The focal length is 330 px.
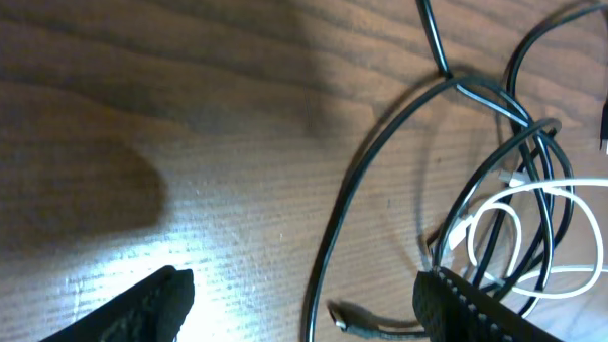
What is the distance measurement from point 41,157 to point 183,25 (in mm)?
56

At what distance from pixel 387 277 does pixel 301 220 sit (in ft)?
0.224

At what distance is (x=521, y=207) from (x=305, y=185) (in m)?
0.183

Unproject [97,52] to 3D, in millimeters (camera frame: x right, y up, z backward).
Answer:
(-59, 34, -93)

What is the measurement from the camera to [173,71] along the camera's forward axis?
10.3cm

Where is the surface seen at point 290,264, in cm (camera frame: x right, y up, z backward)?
(-0.6, -4.0, -14.2)

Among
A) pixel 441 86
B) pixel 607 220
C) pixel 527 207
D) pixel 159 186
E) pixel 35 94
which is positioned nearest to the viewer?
pixel 35 94

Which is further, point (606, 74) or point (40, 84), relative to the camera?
point (606, 74)

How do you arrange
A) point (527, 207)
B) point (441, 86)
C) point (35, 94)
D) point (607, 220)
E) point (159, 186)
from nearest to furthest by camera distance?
point (35, 94) < point (159, 186) < point (441, 86) < point (527, 207) < point (607, 220)

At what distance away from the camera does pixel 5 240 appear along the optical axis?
0.091 m

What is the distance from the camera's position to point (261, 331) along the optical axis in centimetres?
14.1

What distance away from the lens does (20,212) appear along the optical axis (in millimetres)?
91

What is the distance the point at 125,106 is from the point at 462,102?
0.525 feet

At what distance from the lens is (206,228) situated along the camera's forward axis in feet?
0.391

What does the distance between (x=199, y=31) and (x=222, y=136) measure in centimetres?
3.5

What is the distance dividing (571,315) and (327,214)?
0.341 metres

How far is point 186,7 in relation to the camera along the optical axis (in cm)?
10.1

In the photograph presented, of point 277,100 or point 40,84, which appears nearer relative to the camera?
point 40,84

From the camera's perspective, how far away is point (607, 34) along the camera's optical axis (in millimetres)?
242

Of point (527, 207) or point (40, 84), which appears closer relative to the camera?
point (40, 84)

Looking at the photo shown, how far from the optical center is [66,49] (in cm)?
8.9

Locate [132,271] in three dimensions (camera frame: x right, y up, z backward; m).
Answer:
(-0.057, -0.034, -0.110)

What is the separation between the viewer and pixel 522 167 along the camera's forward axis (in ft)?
0.714
